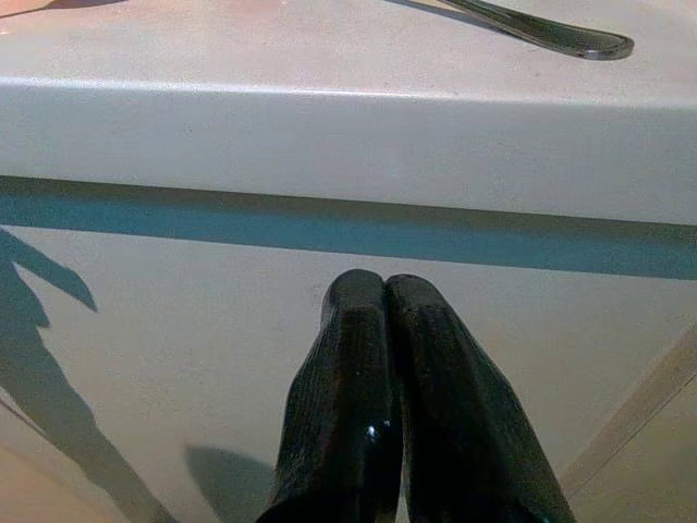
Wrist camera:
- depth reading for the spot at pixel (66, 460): 45.1 cm
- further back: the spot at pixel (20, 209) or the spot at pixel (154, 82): the spot at pixel (20, 209)
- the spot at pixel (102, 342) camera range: 25.8 cm
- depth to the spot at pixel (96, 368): 28.5 cm
